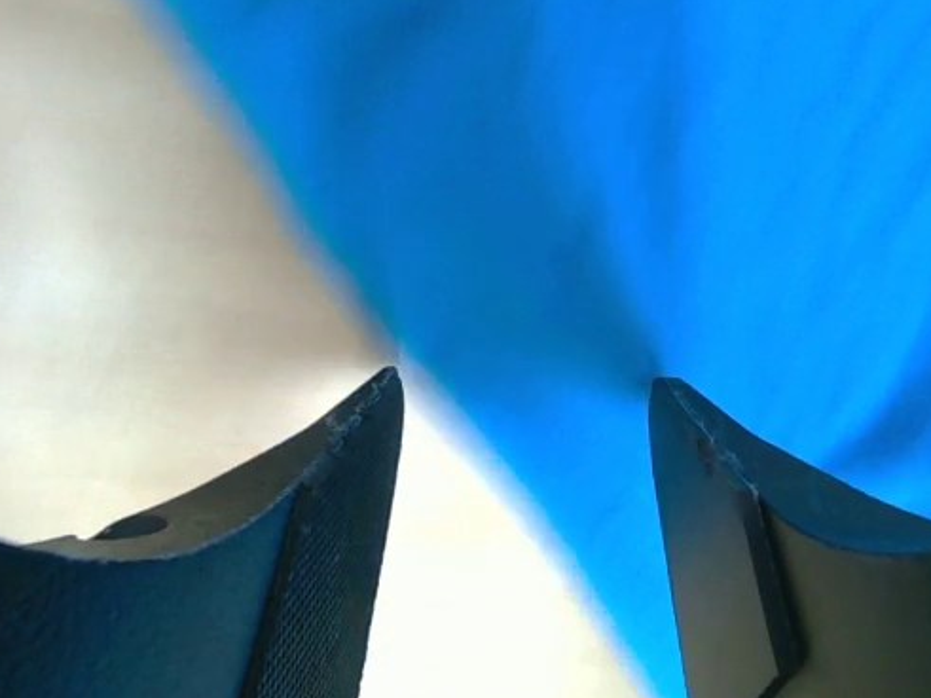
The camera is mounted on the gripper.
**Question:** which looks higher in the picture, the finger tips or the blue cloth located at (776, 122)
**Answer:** The blue cloth located at (776, 122).

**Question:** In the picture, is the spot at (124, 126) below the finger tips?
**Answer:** No.

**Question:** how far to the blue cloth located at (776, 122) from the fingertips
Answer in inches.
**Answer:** 3 in.

